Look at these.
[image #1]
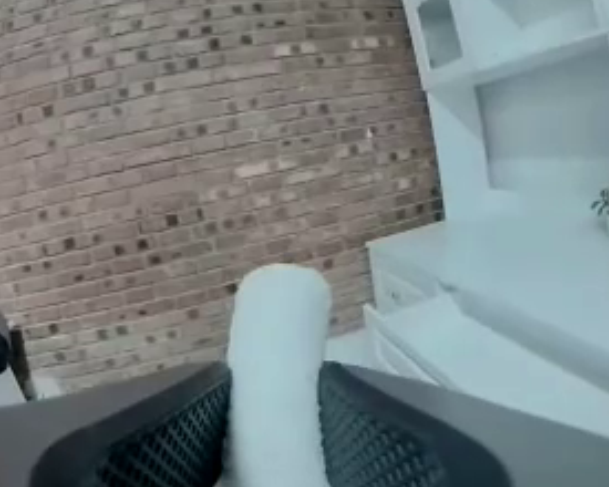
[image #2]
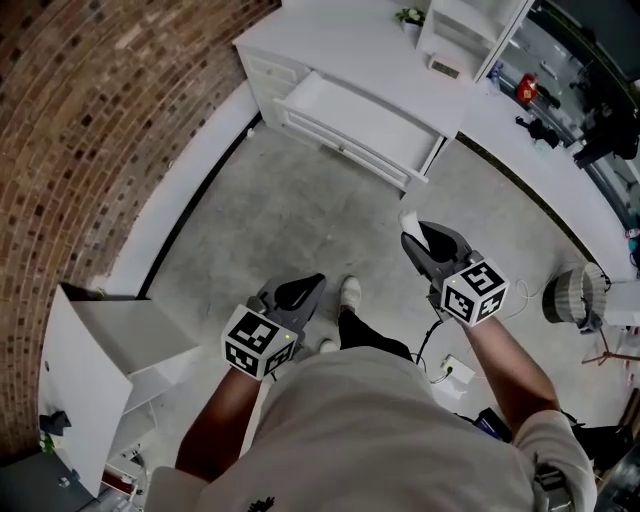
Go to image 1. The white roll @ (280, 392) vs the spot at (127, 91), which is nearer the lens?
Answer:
white roll @ (280, 392)
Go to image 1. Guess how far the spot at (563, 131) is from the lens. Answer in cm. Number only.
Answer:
96
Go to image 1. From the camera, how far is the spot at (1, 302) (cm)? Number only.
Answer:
98
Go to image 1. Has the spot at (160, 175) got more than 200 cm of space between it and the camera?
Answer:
No.
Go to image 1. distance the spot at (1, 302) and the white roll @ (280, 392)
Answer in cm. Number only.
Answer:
144
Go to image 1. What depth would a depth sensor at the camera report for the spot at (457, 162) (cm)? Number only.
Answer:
124
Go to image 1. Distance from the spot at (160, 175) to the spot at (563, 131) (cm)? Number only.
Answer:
140
